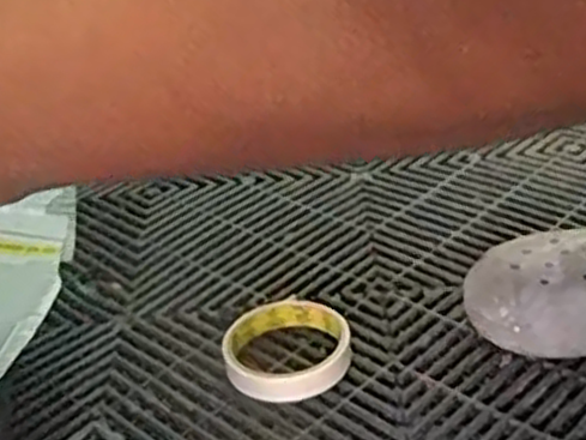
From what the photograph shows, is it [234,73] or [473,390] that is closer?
[234,73]

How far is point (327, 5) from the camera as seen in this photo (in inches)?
6.79

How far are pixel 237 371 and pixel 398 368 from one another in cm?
11.0

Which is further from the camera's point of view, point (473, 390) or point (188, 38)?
point (473, 390)

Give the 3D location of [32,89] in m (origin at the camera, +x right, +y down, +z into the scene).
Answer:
(-0.062, -0.031, 0.215)

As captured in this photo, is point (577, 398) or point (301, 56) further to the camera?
point (577, 398)

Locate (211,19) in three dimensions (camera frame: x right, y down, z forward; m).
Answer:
(-0.017, -0.042, 0.188)

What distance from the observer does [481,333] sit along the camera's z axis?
2.003 feet

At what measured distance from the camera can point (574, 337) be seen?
0.58 metres

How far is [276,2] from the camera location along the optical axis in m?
0.18

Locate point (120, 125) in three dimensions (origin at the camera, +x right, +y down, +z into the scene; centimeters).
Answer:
(-4.1, -2.2, 21.2)

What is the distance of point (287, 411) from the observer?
1.905 feet

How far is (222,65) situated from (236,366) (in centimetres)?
42.8

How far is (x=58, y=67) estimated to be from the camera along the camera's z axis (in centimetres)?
21.1

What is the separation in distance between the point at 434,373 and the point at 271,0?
45.2 centimetres

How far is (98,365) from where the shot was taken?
0.64 meters

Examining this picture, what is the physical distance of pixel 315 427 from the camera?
0.56 meters

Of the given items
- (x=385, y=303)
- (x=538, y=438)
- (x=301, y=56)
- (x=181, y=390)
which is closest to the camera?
(x=301, y=56)

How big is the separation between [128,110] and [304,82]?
48 mm

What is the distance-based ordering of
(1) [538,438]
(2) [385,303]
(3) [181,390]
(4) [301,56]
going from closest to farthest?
(4) [301,56]
(1) [538,438]
(3) [181,390]
(2) [385,303]

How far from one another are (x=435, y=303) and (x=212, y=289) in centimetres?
18.1

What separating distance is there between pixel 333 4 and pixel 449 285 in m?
0.52

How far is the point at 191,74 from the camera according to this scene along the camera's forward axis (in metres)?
0.19
